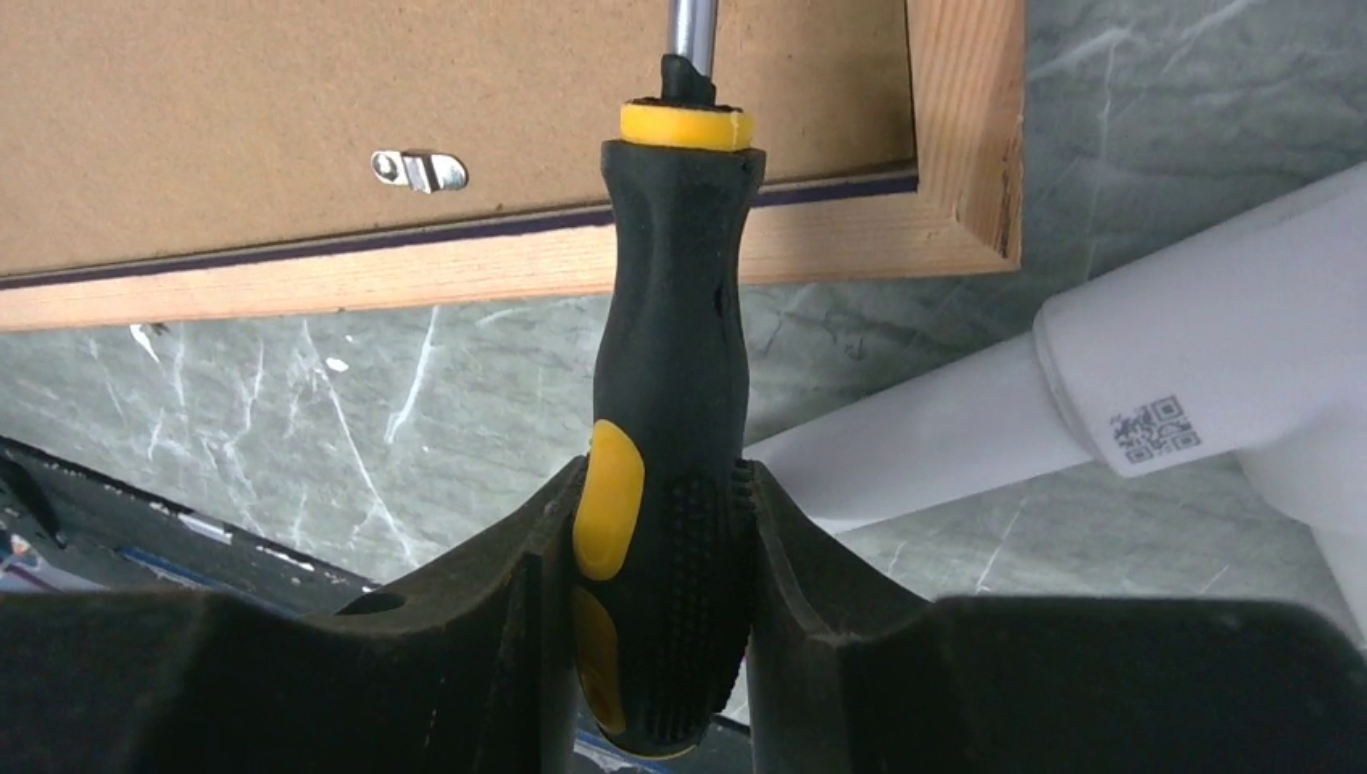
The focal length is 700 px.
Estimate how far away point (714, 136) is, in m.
0.094
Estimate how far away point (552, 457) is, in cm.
21.3
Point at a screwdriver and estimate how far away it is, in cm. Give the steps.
Location: (661, 532)
Edge pixels: (594, 376), (746, 380)
Size in the image = sqrt((746 - 594)^2 + (380 - 376)^2) = 152 px
Actual size ≈ 2.3 cm
Depth = focal length * actual size / size in the image = 700 * 2.3 / 152 = 10.6 cm
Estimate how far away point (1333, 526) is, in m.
0.110
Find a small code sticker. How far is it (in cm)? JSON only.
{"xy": [1151, 431], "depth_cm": 10.6}
